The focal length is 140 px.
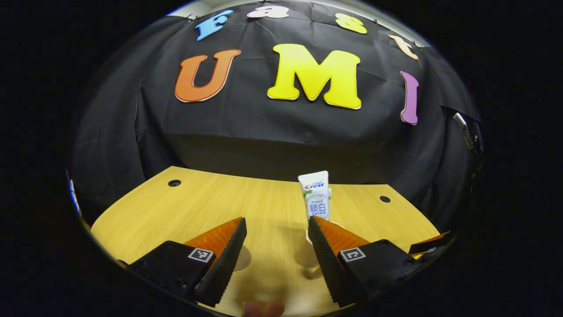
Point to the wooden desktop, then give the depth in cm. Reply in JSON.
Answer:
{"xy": [264, 202], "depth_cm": 42.9}

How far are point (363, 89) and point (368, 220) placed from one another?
21.57 inches

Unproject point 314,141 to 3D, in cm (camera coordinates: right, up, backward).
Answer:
(12.6, 8.7, -51.7)

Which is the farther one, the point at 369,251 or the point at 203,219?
the point at 203,219

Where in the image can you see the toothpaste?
[316, 195]

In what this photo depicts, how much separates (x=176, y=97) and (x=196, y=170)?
400mm

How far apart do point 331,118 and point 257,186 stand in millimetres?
406

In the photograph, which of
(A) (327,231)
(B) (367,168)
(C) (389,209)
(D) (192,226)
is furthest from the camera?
(B) (367,168)

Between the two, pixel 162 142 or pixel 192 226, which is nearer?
pixel 192 226

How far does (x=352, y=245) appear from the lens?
0.080 meters

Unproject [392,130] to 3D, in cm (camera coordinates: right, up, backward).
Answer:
(49.8, 15.4, -47.2)

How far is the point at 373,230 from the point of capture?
0.301m

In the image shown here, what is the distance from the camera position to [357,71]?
396 mm

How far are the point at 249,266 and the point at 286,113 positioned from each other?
0.525 metres

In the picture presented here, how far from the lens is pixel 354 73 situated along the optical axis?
15.72 inches

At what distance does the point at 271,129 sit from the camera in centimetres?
50.6

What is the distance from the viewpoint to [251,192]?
18.75 inches

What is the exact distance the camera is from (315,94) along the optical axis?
0.458 meters

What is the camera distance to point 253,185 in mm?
523
